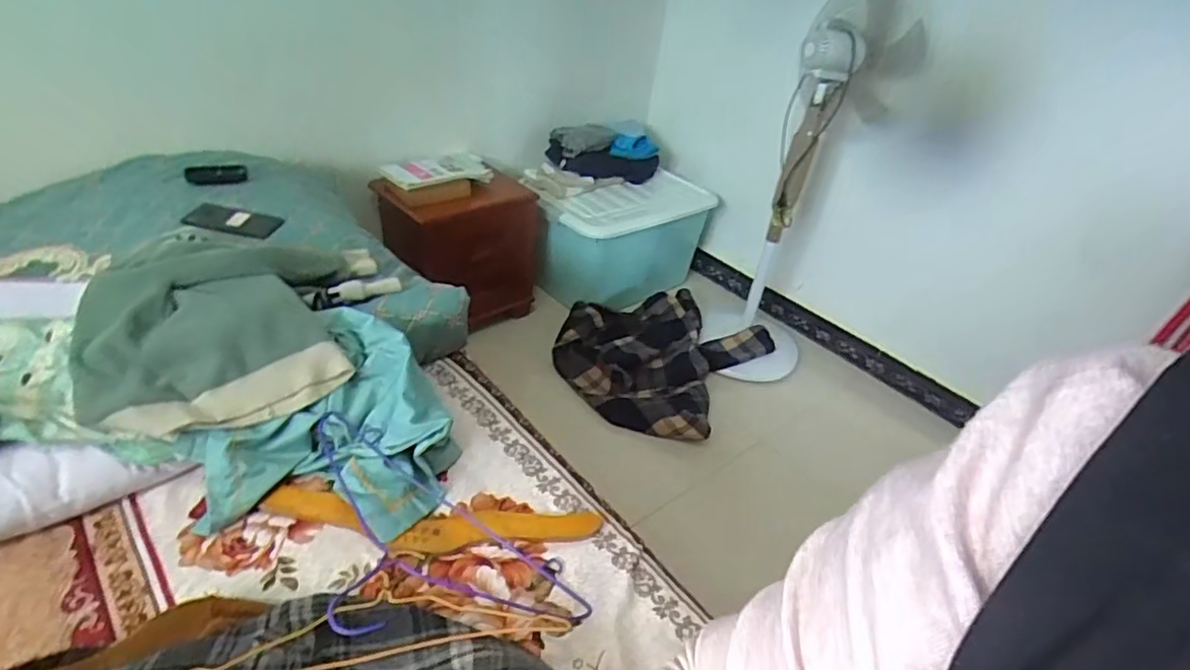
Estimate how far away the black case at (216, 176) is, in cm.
132.6
